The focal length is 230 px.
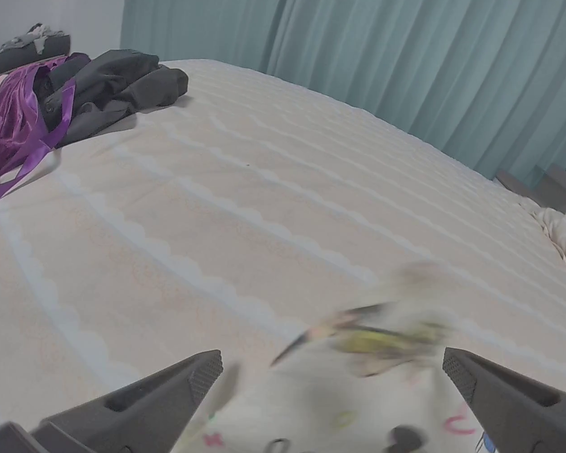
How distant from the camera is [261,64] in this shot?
1205mm

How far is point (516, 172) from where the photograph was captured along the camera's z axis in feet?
2.94

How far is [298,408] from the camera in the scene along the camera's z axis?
3.87 inches

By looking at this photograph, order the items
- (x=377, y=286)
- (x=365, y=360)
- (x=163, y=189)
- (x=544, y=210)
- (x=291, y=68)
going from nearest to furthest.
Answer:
1. (x=365, y=360)
2. (x=377, y=286)
3. (x=163, y=189)
4. (x=544, y=210)
5. (x=291, y=68)

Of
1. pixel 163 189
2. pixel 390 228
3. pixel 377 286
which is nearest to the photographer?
pixel 377 286

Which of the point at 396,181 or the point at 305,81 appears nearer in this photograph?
the point at 396,181

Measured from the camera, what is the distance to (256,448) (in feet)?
0.26

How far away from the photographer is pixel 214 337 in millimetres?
124

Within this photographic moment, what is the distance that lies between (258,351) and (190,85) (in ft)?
2.15

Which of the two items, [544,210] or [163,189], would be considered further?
[544,210]

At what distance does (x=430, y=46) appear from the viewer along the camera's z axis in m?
0.79

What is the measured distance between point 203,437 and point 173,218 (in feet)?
0.51

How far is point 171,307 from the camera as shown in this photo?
132 mm

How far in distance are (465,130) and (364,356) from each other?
1283 millimetres

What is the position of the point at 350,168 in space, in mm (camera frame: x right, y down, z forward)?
(103, -92, 348)

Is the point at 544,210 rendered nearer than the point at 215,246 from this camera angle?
No

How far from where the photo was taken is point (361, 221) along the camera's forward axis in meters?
0.24

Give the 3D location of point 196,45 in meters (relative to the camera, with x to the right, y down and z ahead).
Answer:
(-0.626, -1.202, 1.333)

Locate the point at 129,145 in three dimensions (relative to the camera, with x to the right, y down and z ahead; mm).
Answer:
(-193, -100, 264)

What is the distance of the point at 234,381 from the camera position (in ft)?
0.35

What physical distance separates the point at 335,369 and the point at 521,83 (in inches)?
56.18

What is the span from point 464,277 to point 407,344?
13.7cm

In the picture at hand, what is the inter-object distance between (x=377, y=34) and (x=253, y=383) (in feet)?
4.42
